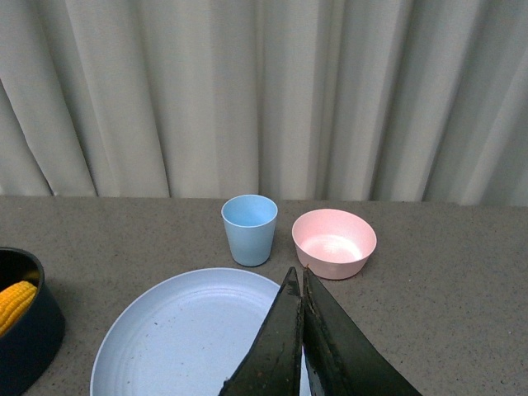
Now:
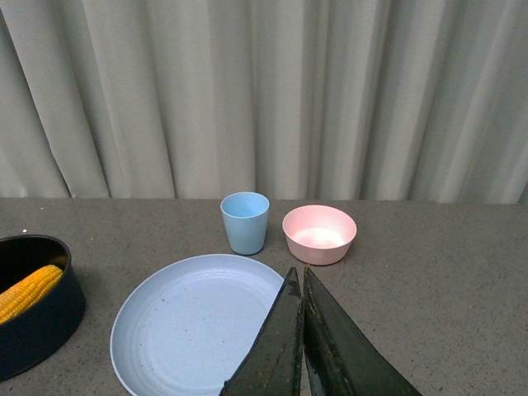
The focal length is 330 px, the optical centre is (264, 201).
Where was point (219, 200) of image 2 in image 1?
[218, 200]
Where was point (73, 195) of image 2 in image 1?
[55, 193]
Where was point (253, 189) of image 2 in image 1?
[256, 187]
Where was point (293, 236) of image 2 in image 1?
[303, 244]
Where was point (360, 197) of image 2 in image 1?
[373, 197]
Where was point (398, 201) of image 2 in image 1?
[416, 203]
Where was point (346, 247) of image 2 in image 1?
[365, 259]
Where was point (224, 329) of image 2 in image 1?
[227, 361]
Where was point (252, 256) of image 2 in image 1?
[257, 268]
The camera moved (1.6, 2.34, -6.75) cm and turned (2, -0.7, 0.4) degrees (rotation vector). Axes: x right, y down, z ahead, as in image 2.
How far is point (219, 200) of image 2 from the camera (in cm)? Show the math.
Same point in image 1: (218, 200)
Lens distortion: small
Without the rotation = (218, 200) rotated by (-2, 0.7, -0.4) degrees = (222, 212)
Disparity in y = 212 − 200 = 12 px
Pixels from centre = 212 − 201 = 11 px
Depth = (focal length × move down − pixels from centre × move ahead) / disparity = (330 × 2.34 − 11 × (-6.75)) / 12 = (772.2 − (-74.25)) / 12 = 846.45 / 12 = 70.5 cm
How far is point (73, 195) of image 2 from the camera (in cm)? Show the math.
Same point in image 1: (55, 193)
Lens distortion: small
Without the rotation = (55, 193) rotated by (-2, 0.7, -0.4) degrees = (61, 206)
Disparity in x = 61 − 73 = -12 px
Pixels from centre = 61 − 264 = -203 px
Depth = (focal length × move right − pixels from centre × move ahead) / disparity = (330 × 1.6 − (-203) × (-6.75)) / (-12) = (528 − 1370.25) / (-12) = -842.25 / (-12) = 70.2 cm
